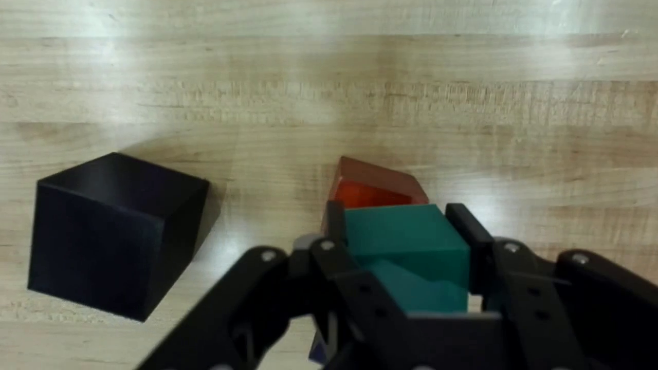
Please identify which of the teal-green block at x=406, y=256 and the red block at x=372, y=188 is nearest the camera. Tell me briefly.
=> The teal-green block.
closest to cam between the surface at x=282, y=99 and the surface at x=382, y=335? Tell me briefly.
=> The surface at x=382, y=335, it seems.
What's the distance from my viewpoint to the surface at x=441, y=46? Tell me briefly.
=> About 22.2 cm.
Need the farther of the surface at x=111, y=193 and the surface at x=495, y=196 from the camera. Answer in a sentence.
=> The more distant is the surface at x=495, y=196.
what is distance of the surface at x=330, y=172 to the camera
Tell me briefly.
=> About 24.8 cm from the camera.
How far apart are the red block at x=372, y=188 and the teal-green block at x=406, y=256 in real space, point to point? Tell me briefly.
=> Around 6.3 cm.
